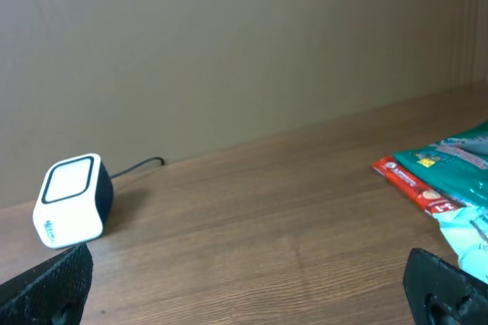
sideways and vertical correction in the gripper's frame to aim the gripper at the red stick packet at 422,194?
right by 20.3 centimetres, down by 14.1 centimetres
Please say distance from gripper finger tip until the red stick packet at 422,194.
35.2 centimetres
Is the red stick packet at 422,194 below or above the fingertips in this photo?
above
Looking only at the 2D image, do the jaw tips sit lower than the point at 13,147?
yes
